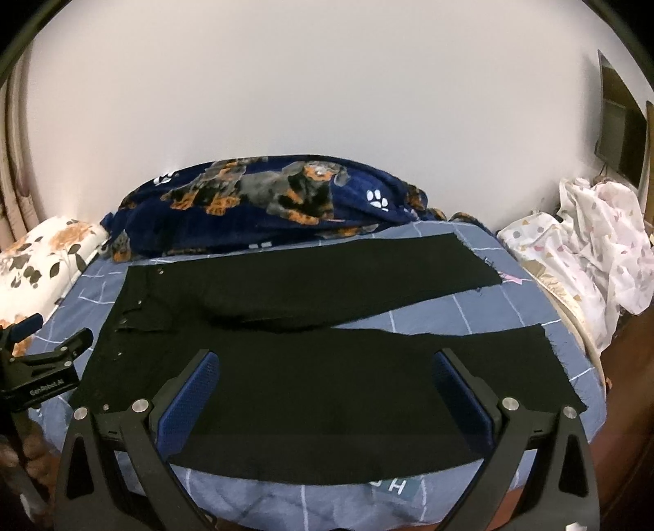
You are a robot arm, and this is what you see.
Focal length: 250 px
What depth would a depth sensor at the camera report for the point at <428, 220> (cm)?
The photo places the point at <428, 220> at a depth of 63.6 centimeters.
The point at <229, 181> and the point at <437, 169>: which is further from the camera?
Comparing the point at <229, 181> with the point at <437, 169>, the object at greater depth is the point at <437, 169>.
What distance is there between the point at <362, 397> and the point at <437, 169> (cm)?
The distance of the point at <362, 397> from the point at <437, 169> is about 64.3 centimeters.
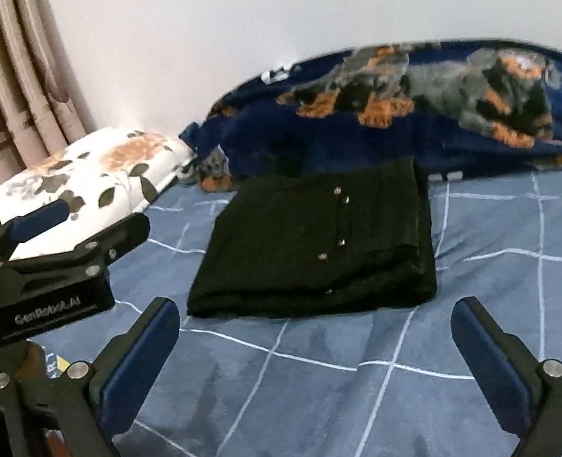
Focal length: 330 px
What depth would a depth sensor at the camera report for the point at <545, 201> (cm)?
The photo places the point at <545, 201> at a depth of 29.1 centimeters.
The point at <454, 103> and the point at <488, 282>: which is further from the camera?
Comparing the point at <454, 103> with the point at <488, 282>, the object at greater depth is the point at <454, 103>.
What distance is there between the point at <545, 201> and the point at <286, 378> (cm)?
The distance of the point at <545, 201> from the point at <286, 378> is about 34.7 centimeters.
